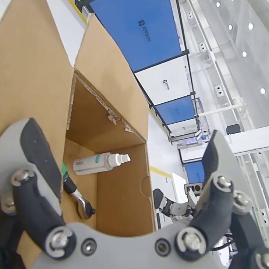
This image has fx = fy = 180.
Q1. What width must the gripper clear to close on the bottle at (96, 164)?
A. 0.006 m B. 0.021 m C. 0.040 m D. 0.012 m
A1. C

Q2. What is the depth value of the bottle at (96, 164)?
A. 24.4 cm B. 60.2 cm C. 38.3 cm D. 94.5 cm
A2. C

